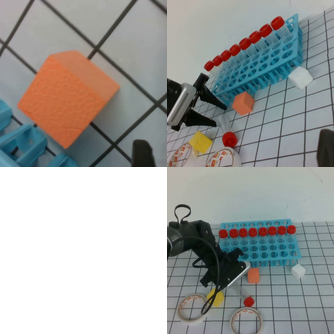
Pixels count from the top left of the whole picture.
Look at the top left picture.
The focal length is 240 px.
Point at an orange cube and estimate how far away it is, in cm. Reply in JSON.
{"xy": [67, 103], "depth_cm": 12.4}
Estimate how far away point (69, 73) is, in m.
0.119
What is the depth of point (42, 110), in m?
0.130
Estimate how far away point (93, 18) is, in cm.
14.4
